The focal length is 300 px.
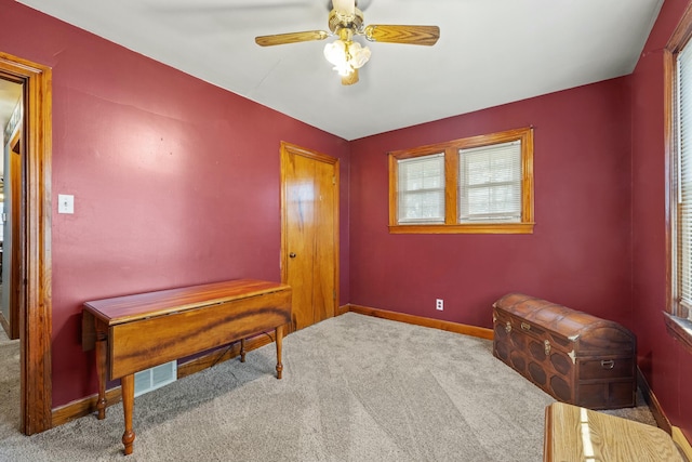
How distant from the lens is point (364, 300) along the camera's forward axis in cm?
392

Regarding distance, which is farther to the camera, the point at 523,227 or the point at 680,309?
the point at 523,227

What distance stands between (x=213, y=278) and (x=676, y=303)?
2.95 metres

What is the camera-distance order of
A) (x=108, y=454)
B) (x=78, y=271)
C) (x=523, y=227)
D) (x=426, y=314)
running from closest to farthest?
(x=108, y=454) < (x=78, y=271) < (x=523, y=227) < (x=426, y=314)

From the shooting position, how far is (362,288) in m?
3.94

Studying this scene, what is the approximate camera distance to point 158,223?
2176 mm

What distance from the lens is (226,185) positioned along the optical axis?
2617mm

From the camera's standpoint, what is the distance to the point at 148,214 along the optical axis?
2.12 m

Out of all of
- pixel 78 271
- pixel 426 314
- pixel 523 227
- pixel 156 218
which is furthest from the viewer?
pixel 426 314

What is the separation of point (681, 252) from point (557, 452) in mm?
1526

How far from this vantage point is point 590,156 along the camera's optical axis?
2.52 metres

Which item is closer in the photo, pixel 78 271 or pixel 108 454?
pixel 108 454

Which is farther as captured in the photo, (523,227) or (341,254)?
(341,254)

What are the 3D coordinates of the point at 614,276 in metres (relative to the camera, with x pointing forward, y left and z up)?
(2.43, -2.17, -0.37)

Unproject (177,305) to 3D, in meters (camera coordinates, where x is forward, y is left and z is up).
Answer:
(1.71, 0.96, -0.42)

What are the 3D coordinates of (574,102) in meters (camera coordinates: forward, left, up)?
(2.58, -1.96, 1.10)

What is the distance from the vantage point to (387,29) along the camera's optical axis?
1.50 m

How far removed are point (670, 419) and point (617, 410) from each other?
31cm

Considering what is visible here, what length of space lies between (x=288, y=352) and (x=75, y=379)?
4.70ft

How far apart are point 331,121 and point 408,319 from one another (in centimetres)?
243

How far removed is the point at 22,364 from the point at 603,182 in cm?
413

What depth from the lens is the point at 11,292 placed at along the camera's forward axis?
292cm

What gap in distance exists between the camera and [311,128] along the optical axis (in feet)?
11.4
